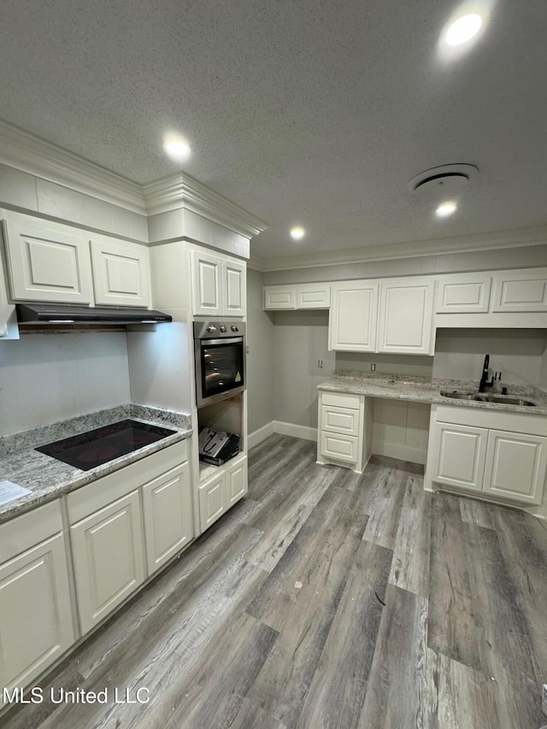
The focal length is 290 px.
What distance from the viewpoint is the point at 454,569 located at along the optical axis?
2002 millimetres

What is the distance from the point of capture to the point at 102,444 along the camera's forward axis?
179 cm

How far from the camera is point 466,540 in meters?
2.27

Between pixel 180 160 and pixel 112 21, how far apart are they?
28.3 inches

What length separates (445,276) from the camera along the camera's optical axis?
2875 mm

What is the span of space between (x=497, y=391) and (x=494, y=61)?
290 centimetres

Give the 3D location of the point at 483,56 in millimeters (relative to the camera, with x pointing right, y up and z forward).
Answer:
(662, 971, 908)

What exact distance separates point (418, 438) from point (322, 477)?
1294 millimetres

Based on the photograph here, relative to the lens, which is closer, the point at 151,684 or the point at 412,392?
the point at 151,684

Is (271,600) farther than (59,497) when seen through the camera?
Yes

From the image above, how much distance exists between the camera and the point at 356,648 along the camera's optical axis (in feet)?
4.94

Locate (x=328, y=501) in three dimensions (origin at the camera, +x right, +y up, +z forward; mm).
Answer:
(527, -1306, 2746)

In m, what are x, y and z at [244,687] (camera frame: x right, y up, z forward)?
(-0.13, -1.50, 1.34)

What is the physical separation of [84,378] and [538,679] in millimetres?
2998

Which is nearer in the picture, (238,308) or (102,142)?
(102,142)

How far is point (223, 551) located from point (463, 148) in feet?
9.36

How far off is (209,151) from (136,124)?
34 centimetres

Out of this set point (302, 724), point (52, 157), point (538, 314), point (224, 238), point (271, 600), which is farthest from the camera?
point (538, 314)

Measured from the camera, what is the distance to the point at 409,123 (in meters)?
1.22

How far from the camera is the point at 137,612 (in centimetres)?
169

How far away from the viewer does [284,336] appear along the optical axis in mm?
4211

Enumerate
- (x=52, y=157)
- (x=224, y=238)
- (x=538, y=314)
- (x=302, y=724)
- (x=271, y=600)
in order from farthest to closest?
(x=538, y=314) > (x=224, y=238) > (x=271, y=600) > (x=52, y=157) > (x=302, y=724)

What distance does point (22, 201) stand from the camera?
1.42 meters
